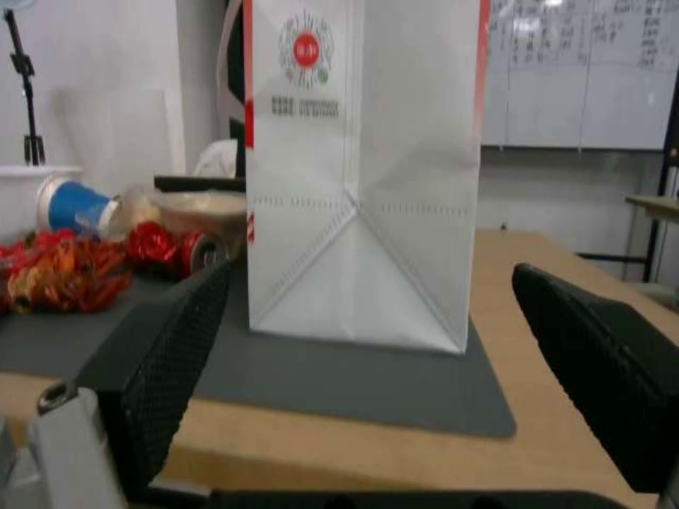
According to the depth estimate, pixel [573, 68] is 2246 millimetres from the camera.
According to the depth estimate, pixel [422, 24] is 252 millimetres from the camera.
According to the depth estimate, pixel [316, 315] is 309 millimetres from the camera.
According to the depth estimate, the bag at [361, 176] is 283 millimetres from the camera.
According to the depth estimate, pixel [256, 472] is 197 millimetres from the camera.
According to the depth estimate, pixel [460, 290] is 279 millimetres from the camera.
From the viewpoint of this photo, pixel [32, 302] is 352 millimetres away.
